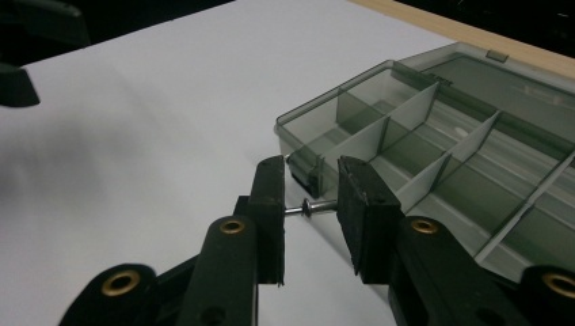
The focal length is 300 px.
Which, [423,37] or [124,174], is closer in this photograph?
[124,174]

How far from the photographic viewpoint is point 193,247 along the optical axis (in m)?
0.195

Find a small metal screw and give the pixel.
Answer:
[320,205]

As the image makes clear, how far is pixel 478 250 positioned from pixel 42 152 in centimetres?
35.5

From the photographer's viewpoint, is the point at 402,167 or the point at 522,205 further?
the point at 402,167

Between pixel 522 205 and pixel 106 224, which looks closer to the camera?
pixel 522 205

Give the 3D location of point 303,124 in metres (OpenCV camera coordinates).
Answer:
(0.013, -0.031, 0.232)

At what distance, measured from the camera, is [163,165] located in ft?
0.808

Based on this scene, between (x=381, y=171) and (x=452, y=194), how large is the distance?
0.165 ft

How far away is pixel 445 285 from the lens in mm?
49

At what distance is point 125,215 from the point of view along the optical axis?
215 mm

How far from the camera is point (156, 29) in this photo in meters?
0.427

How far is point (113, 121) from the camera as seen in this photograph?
0.947ft

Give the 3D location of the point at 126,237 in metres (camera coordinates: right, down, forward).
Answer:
(-0.111, 0.051, 0.203)

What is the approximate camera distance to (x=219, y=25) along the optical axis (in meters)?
0.424

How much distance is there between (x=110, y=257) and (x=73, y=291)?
0.026 metres

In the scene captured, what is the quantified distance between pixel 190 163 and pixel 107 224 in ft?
0.244

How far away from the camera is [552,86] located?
0.274m
